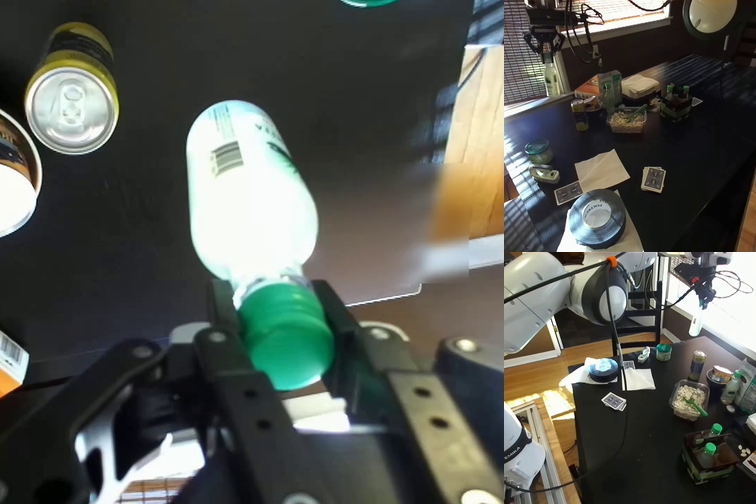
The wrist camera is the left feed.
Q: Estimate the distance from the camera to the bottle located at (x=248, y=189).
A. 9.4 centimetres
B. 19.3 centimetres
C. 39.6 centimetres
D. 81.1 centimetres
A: B. 19.3 centimetres
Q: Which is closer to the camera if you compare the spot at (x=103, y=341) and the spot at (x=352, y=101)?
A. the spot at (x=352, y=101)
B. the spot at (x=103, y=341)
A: A. the spot at (x=352, y=101)
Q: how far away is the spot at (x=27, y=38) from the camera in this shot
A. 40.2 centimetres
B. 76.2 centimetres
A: A. 40.2 centimetres
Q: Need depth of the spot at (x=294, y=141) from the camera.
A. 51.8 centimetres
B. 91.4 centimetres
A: A. 51.8 centimetres
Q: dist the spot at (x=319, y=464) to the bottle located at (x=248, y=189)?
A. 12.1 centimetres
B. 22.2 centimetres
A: A. 12.1 centimetres
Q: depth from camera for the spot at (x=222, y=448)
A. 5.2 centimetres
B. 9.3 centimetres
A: B. 9.3 centimetres
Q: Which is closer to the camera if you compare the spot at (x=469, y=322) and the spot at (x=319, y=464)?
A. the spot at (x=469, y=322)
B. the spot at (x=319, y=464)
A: B. the spot at (x=319, y=464)
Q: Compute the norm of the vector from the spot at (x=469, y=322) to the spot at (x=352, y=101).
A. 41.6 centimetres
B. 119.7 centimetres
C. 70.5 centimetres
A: B. 119.7 centimetres
